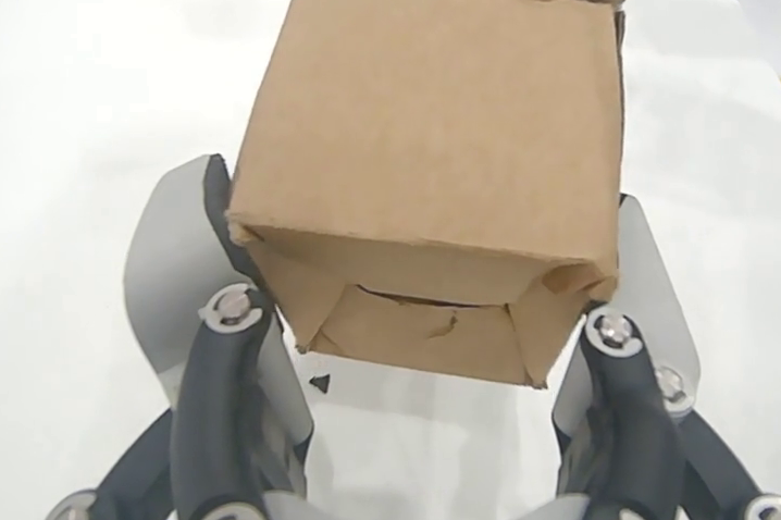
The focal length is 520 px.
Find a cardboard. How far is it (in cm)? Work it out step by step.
Position in the image: (423, 208)
Endpoints: (249, 122), (618, 188)
Span in pixels = √((618 - 249)² + (188 - 122)²) = 375 px
Real span ≈ 7.3 cm
Depth = focal length · real span / span in pixels = 520 · 7.3 / 375 = 10.1 cm
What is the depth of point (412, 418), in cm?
20.0
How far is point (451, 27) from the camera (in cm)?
11.9
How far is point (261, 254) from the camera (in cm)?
9.9
